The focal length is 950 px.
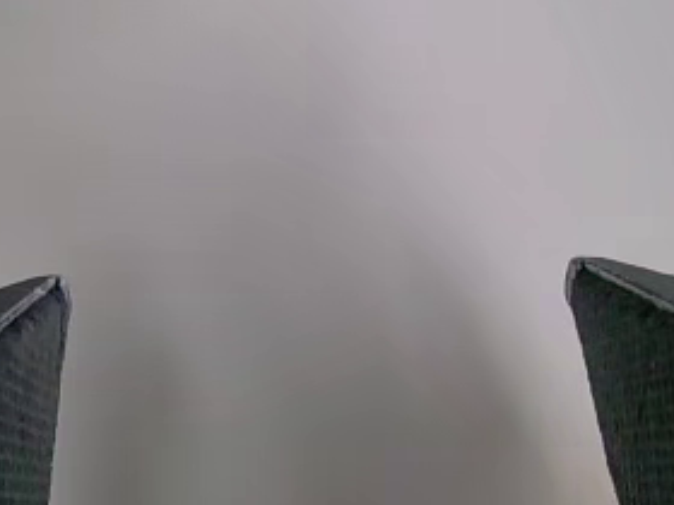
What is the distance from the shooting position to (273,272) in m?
0.19

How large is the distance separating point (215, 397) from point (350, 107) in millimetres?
77

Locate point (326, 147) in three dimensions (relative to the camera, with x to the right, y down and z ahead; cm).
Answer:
(-0.3, -2.2, 20.5)

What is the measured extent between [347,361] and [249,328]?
0.069 ft

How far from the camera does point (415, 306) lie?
0.20m

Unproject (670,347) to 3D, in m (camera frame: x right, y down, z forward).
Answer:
(0.028, 0.008, 0.083)

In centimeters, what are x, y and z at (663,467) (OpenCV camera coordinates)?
(2.8, 1.8, 8.4)

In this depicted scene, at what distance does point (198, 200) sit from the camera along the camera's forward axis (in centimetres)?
18.4

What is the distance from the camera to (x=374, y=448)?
180 mm

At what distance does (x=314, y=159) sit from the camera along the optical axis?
0.20 meters

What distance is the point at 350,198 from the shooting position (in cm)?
20.3

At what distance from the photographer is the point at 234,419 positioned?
168 millimetres

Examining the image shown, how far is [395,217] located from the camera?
20.6cm

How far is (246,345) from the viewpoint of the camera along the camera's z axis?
17.6cm
